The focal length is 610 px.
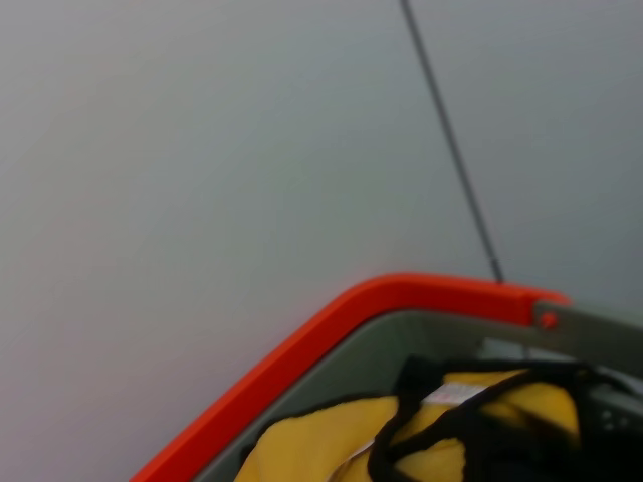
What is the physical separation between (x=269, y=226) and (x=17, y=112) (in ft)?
0.470

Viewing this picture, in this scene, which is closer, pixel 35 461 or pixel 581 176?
pixel 35 461

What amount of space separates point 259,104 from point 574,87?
0.727 ft

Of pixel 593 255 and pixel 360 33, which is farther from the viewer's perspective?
pixel 593 255

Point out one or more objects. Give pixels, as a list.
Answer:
- towel [333,442]

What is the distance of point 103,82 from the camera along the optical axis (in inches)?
11.87

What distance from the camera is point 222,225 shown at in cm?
34.8

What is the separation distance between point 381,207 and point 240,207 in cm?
9.6

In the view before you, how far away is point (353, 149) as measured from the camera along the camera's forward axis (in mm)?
374

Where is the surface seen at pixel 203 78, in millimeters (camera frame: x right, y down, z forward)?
(-59, -87, 323)

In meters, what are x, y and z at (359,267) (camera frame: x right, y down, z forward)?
(0.029, 0.016, 0.397)

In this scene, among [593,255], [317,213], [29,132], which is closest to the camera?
[29,132]

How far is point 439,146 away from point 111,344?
0.770 ft

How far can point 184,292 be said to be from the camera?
34.7 centimetres

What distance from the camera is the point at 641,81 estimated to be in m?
0.434

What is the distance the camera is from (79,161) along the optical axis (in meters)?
0.305

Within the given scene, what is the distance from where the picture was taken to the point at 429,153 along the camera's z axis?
0.398 m

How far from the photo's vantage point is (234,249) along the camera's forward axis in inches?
13.98
